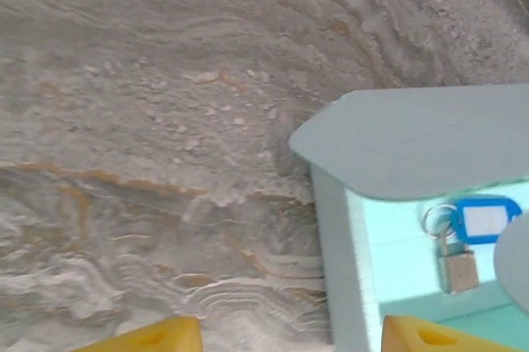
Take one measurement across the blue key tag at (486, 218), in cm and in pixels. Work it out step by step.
Physical size ≈ 2.2 cm
Opposite edges: (486, 197), (486, 243)
Apparent size = 243 - 197 = 46 px
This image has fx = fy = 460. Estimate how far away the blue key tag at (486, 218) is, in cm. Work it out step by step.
Depth = focal length · physical size / apparent size = 460 · 2.2 / 46 = 22.0 cm
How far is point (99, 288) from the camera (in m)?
0.174
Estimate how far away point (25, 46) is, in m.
0.175
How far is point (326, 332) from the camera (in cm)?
20.0
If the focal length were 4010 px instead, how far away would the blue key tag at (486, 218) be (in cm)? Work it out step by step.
Depth = focal length · physical size / apparent size = 4010 · 2.2 / 46 = 191.8 cm
